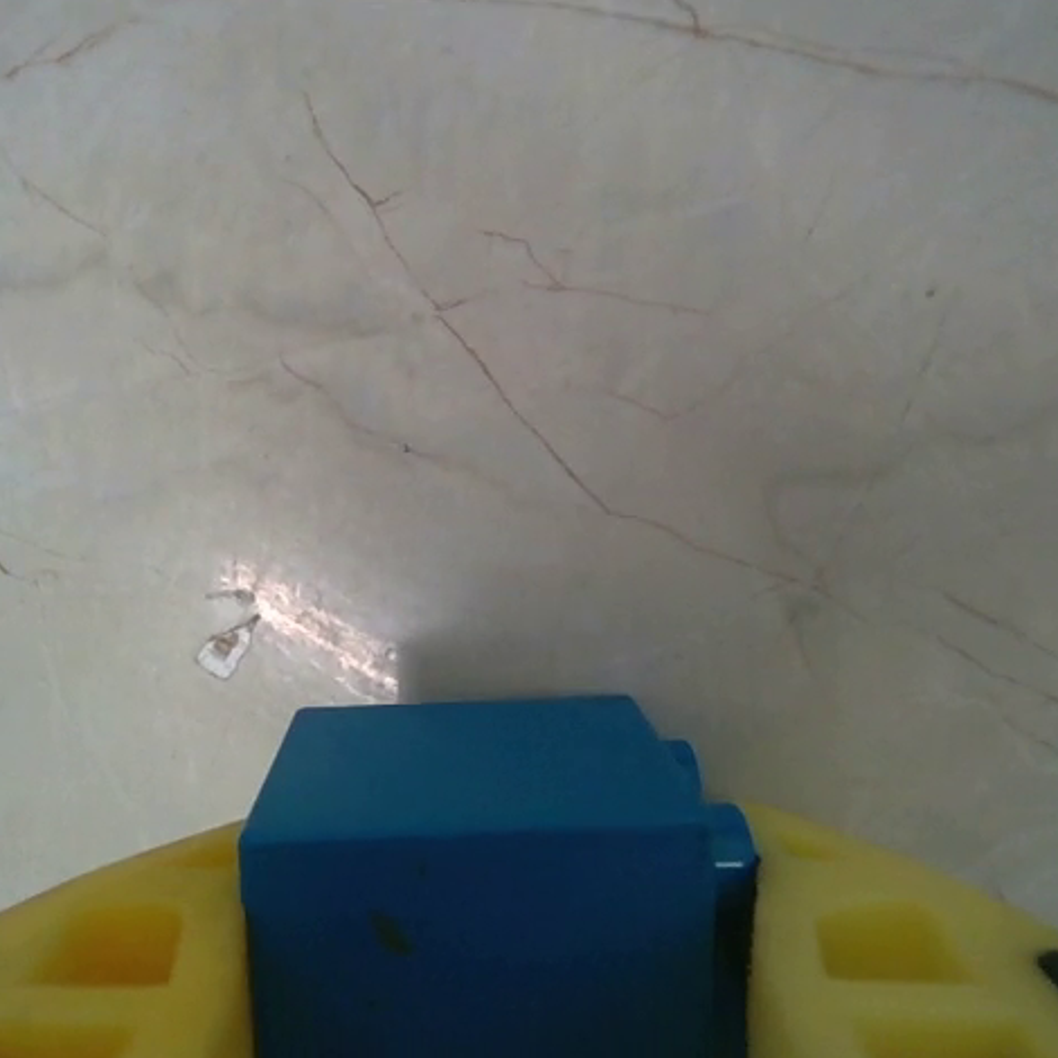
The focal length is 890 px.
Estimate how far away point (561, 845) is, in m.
0.07
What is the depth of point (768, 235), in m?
0.09
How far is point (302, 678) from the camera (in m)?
0.12
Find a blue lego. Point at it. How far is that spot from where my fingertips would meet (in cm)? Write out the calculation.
Where the fingertips would meet: pixel (496, 861), depth ≈ 9.3 cm
Blue lego: pixel (489, 883), depth ≈ 7.1 cm
Ahead = object depth - fingertip depth = 7.1 - 9.3 = -2.2 cm
Right of the fingertips ≈ -0.1 cm
Down from the fingertips ≈ -0.6 cm
Straight-line distance = sqrt(ahead^2 + right^2 + down^2) = sqrt((-2.2)^2 + (-0.1)^2 + (-0.6)^2) = 2.3 cm
